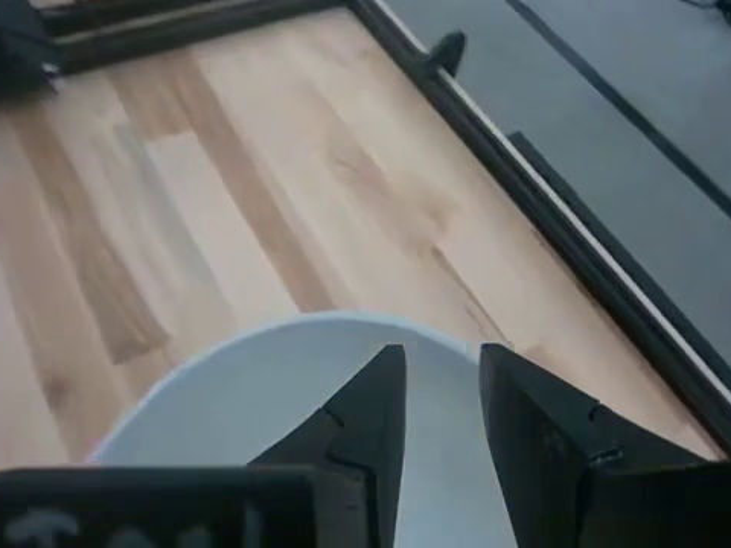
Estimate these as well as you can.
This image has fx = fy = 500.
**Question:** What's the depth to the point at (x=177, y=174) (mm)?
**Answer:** Depth: 438 mm.

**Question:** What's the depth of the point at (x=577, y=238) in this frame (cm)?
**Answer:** About 43.0 cm.

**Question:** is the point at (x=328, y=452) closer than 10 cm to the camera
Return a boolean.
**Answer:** True

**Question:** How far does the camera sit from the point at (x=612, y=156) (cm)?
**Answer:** Close to 174.5 cm.

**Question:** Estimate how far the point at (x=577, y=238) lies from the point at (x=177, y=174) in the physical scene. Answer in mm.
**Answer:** Close to 356 mm.

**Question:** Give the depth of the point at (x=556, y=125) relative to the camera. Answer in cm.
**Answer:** About 179.2 cm from the camera.

